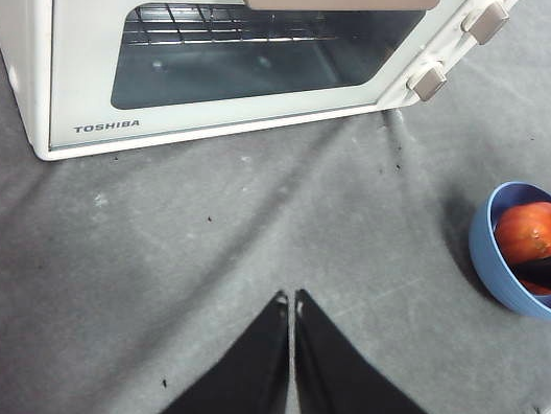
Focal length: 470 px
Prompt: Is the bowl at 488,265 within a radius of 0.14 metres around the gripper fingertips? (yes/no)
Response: No.

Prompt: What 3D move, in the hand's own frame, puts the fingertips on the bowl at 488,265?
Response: Right 0.173 metres, down 0.137 metres, forward 0.257 metres.

